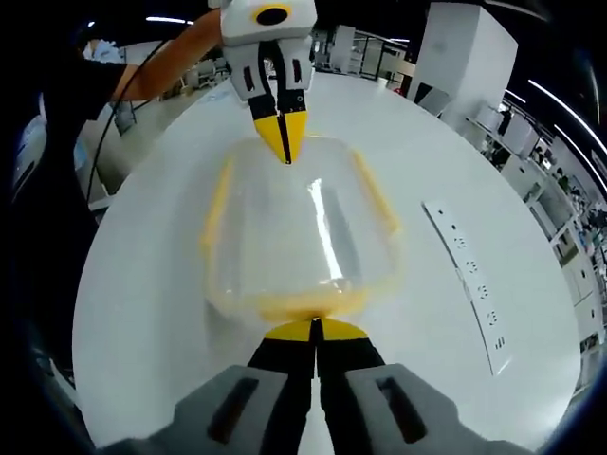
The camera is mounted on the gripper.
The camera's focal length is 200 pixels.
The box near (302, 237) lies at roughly 0.232 m from the camera.
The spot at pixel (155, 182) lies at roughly 0.272 m from the camera.
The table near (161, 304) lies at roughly 0.157 m from the camera.
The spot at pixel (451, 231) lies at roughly 0.264 m from the camera.
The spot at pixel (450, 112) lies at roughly 1.818 m from the camera.
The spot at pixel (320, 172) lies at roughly 0.316 m from the camera.
